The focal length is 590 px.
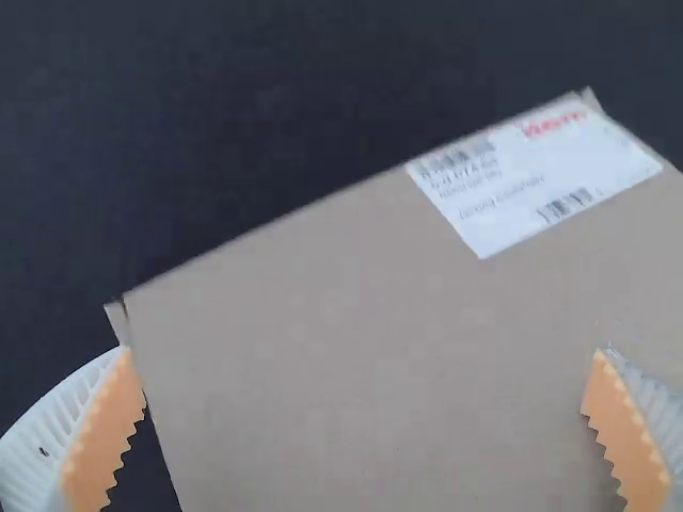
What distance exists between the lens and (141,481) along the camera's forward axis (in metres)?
0.236

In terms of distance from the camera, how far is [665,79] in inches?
11.43

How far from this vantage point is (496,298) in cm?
16.5

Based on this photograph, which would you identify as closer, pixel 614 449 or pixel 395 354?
pixel 614 449

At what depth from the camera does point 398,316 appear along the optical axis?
0.549 feet

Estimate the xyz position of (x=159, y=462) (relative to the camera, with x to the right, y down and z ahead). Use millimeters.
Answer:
(-94, 89, 238)

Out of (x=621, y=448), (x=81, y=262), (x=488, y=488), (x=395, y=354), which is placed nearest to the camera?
(x=621, y=448)

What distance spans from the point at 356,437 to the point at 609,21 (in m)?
0.276

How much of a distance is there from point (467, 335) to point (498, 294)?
16mm

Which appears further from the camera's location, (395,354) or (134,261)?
(134,261)

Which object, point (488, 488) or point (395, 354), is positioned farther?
point (395, 354)

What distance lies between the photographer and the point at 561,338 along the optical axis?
5.99 inches

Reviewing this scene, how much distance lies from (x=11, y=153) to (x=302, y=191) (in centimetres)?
15.9

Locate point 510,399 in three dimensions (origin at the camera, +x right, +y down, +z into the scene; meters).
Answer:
(0.036, 0.034, 0.143)

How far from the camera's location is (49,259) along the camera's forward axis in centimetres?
24.5

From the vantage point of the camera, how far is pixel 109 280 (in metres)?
0.247

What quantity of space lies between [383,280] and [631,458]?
0.098 meters

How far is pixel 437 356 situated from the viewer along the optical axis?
15.7cm

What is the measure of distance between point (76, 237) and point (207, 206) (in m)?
0.068

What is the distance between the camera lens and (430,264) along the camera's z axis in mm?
177

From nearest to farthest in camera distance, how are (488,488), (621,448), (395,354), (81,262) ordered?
(621,448) → (488,488) → (395,354) → (81,262)

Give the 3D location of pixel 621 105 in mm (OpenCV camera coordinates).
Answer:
(140, -89, 286)

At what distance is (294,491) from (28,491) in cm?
7.5
